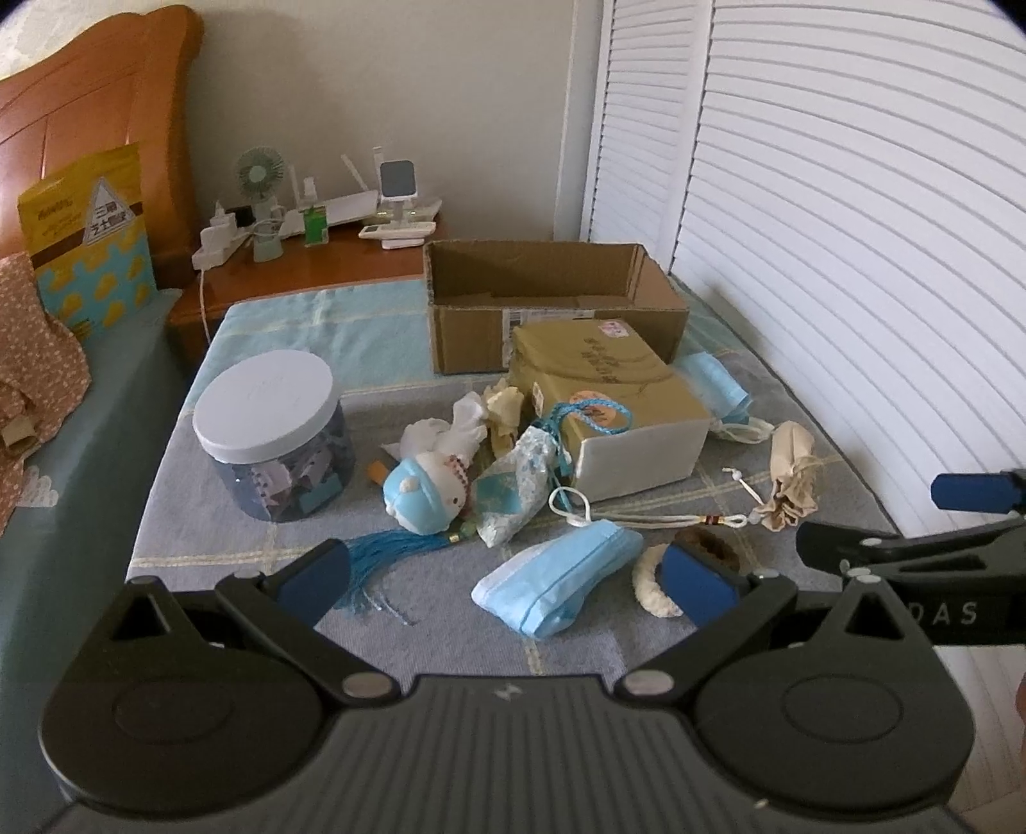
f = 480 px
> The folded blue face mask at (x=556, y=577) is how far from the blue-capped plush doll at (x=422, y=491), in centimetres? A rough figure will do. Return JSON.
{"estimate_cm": 9}
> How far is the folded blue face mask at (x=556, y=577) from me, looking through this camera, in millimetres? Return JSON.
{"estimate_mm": 228}
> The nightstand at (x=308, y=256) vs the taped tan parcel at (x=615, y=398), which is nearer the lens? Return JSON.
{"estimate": "taped tan parcel"}
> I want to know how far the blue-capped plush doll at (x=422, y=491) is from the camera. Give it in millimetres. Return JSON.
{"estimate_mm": 260}
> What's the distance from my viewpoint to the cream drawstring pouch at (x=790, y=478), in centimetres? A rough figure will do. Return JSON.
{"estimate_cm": 25}
